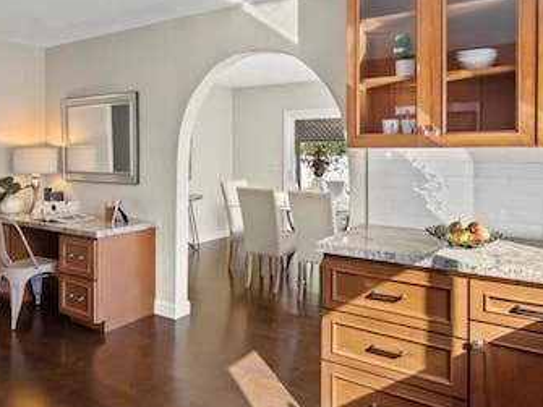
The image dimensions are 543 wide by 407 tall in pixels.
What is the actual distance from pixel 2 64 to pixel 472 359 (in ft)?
15.1

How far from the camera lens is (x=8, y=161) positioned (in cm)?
449

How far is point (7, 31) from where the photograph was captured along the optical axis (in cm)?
401

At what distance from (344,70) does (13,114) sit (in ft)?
11.2

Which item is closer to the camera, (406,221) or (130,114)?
(406,221)

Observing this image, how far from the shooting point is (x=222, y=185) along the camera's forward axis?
577 centimetres

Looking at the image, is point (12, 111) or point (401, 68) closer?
point (401, 68)

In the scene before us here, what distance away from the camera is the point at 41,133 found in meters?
4.72

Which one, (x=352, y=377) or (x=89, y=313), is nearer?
(x=352, y=377)

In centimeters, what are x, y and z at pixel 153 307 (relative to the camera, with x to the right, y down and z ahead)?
(-96, 83, 392)

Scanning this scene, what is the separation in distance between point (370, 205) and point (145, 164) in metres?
2.10

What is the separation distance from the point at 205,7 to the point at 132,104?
3.65ft

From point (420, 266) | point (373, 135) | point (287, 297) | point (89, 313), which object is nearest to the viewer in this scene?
point (420, 266)

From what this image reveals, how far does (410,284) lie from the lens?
1.93m

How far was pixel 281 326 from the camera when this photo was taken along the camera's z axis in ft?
11.9

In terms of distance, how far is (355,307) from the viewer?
2.09 meters

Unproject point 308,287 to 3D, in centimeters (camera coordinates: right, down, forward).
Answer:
(38, 81, 463)

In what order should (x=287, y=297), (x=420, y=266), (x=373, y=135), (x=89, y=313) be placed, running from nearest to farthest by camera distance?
1. (x=420, y=266)
2. (x=373, y=135)
3. (x=89, y=313)
4. (x=287, y=297)

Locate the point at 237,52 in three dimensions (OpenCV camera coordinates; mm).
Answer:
(-242, -1098, 3249)

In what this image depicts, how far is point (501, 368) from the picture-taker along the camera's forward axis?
1.75 metres

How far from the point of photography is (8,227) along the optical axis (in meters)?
4.23

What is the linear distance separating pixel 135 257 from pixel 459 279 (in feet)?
8.73

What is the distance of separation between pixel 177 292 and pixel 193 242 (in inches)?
117
